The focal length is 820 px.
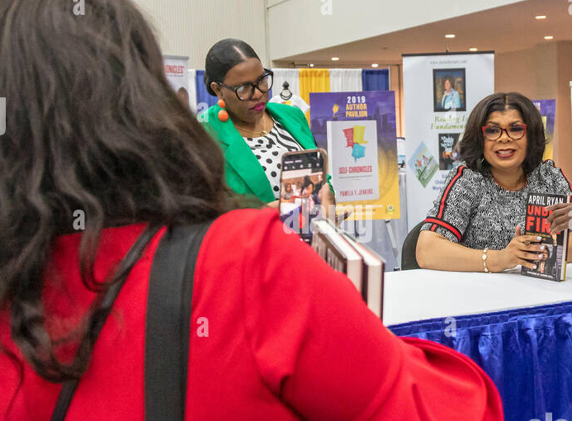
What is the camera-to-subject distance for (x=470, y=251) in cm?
270

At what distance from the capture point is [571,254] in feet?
8.98

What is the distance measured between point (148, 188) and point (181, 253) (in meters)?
0.08

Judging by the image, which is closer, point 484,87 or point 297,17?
point 484,87

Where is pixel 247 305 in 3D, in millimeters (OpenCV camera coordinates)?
(-36, 89, 761)

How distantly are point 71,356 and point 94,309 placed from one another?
0.05m

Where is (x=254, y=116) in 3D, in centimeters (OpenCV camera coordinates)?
(-12, -35, 307)

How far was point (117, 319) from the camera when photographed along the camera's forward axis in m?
0.77

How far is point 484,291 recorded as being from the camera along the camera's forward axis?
7.61 feet

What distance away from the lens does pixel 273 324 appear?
77cm

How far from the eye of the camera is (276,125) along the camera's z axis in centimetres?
323

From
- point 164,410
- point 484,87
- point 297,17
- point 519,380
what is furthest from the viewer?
point 297,17

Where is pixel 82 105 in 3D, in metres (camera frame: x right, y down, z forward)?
(-0.19, -0.10, 0.80)

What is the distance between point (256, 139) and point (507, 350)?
1.38m

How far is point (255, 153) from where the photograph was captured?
305cm

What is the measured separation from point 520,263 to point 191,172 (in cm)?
193

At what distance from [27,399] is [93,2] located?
41cm

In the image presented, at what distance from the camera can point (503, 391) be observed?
6.72ft

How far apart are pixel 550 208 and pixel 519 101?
584mm

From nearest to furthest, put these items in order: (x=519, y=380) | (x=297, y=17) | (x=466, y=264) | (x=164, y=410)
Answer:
(x=164, y=410) → (x=519, y=380) → (x=466, y=264) → (x=297, y=17)

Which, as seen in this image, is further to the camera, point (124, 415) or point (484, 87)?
point (484, 87)

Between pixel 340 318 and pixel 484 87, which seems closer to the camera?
pixel 340 318

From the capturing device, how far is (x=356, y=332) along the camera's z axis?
30.8 inches
